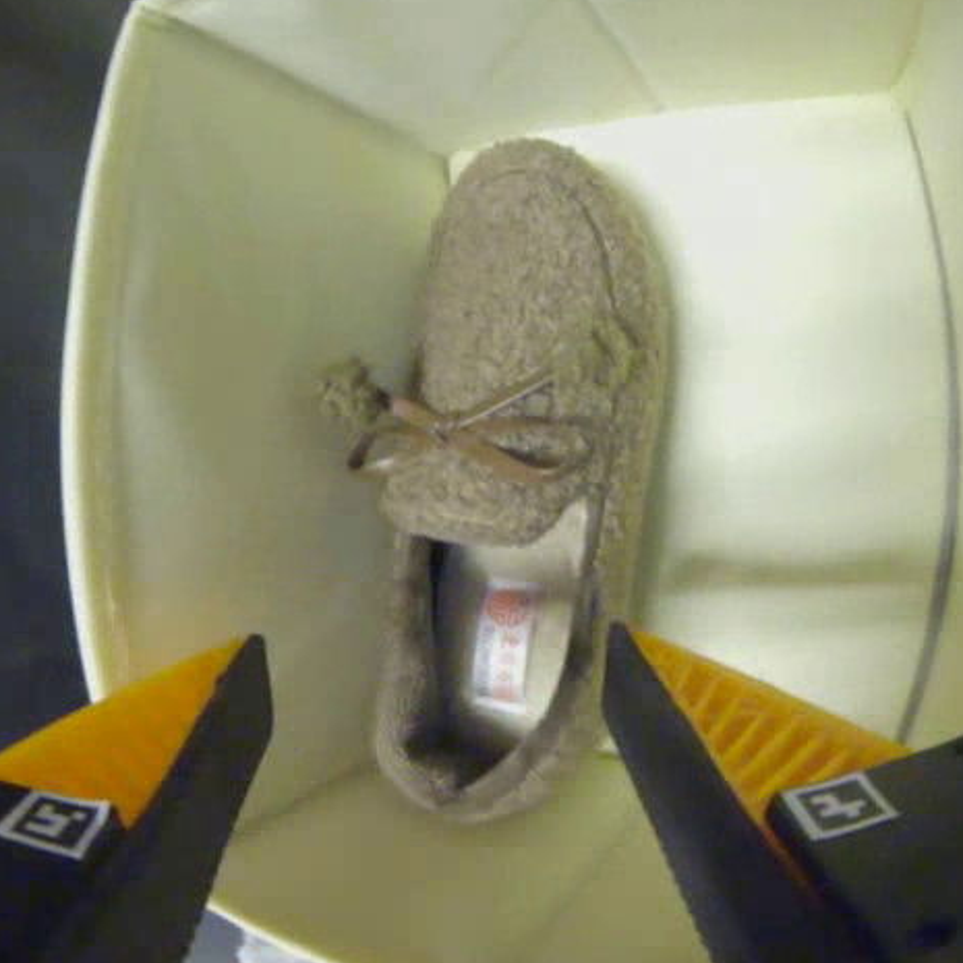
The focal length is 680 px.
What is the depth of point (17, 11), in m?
0.44
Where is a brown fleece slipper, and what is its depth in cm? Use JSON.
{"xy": [514, 456], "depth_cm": 17.1}
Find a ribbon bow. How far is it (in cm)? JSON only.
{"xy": [413, 431], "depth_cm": 18.5}
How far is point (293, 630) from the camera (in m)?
0.18
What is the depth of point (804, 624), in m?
0.18
